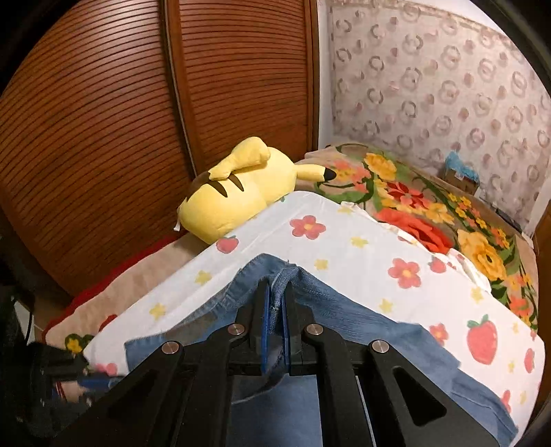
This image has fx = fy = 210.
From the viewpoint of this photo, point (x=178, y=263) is 63 cm away.
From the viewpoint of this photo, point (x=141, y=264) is 63 cm away.
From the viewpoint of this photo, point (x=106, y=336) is 19 cm away.
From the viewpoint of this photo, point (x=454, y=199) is 88 cm away.
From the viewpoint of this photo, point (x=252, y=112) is 83 cm away.
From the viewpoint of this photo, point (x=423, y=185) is 96 cm away.
